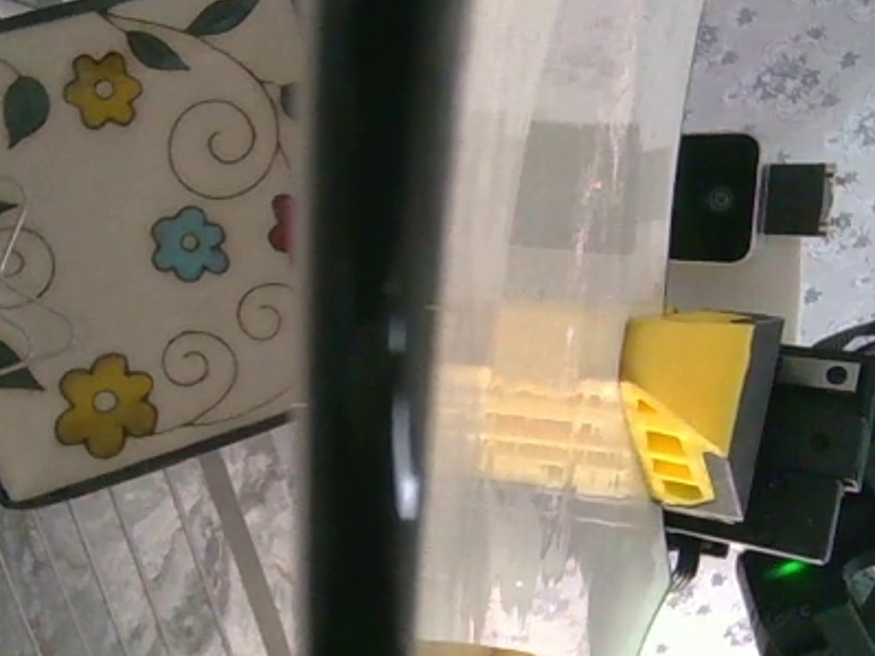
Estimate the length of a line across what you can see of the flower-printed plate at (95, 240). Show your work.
True span ~ 21.2 cm
Edges: (55, 8), (186, 454)
Span in pixels = sqrt((186 - 55)**2 + (454 - 8)**2) = 465 px
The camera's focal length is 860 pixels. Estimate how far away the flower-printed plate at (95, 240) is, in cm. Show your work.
Distance = focal length * true span / span in pixels = 860 * 21.2 / 465 = 39.2 cm
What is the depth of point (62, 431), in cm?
40.6
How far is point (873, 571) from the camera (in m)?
0.34
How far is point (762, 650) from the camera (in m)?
0.35
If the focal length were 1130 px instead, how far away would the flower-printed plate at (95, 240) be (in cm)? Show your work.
Distance = focal length * true span / span in pixels = 1130 * 21.2 / 465 = 51.5 cm
